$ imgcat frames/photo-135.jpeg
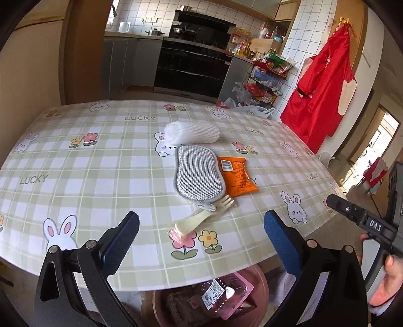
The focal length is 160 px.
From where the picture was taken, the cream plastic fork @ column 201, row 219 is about 22.9 cm away.
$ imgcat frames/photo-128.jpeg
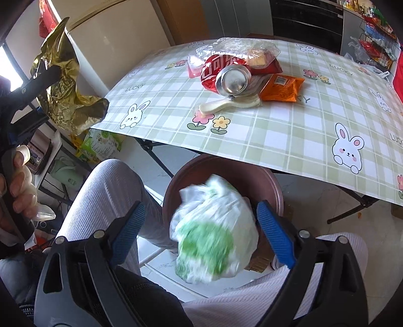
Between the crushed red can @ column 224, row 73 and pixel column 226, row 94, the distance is 3.9 cm.
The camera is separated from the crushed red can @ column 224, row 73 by 21.9 cm.
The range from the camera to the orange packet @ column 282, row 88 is 26.2 cm.
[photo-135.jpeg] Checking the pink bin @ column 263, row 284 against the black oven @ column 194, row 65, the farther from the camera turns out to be the black oven.
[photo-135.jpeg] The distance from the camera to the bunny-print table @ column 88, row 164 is 25.3 cm.
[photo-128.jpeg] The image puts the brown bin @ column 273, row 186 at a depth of 29.9 cm.
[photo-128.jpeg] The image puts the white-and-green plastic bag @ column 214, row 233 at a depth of 20.2 cm.
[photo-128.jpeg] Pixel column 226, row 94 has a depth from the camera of 24.8 cm.
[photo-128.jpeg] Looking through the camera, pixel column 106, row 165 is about 33.4 cm away.
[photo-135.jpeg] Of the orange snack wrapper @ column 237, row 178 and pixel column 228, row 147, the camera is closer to the orange snack wrapper @ column 237, row 178.
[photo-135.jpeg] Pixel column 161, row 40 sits 136.5 cm from the camera.
